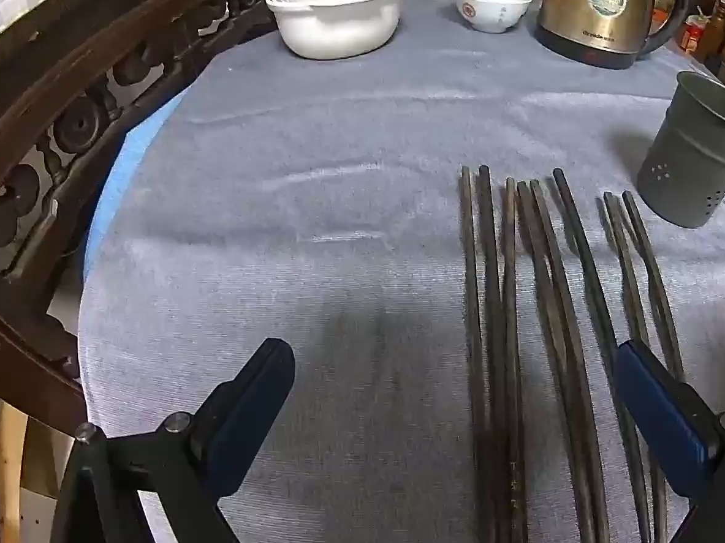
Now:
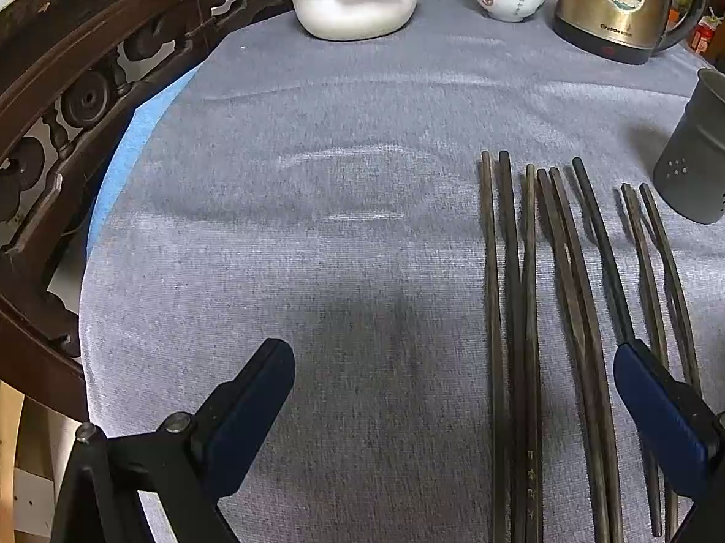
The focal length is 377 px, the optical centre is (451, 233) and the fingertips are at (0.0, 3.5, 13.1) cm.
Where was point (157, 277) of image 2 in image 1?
[150, 300]
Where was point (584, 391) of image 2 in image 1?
[565, 402]
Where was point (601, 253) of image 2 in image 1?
[582, 263]
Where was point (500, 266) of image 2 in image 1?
[480, 281]
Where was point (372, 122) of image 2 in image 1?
[355, 141]
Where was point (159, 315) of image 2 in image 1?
[153, 337]
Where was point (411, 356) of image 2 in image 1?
[393, 372]
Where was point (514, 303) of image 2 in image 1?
[494, 318]
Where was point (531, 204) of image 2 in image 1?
[511, 218]
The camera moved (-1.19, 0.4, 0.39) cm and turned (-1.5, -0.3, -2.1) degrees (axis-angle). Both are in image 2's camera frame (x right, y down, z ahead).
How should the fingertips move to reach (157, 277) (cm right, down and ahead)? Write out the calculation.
Match in image 1: (150, 300)
Lens distortion: too large to triangulate
Depth by eye ≈ 20.1 cm
Right of the camera ≈ -20.4 cm
Down from the camera ≈ 3.0 cm
Offset = (right, down, depth) − fingertips = (-20.4, 3.0, 20.1) − (0.0, 3.5, 13.1) = (-20.4, -0.5, 7.0) cm
Would closing now pinch that exact spot? no
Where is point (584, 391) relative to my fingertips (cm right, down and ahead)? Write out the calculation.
Match in image 1: (565, 402)
Lens distortion: too large to triangulate
Depth by eye ≈ 18.7 cm
Right of the camera ≈ 7.4 cm
Down from the camera ≈ 8.8 cm
Offset = (right, down, depth) − fingertips = (7.4, 8.8, 18.7) − (0.0, 3.5, 13.1) = (7.4, 5.3, 5.6) cm
Would closing now pinch that exact spot? no
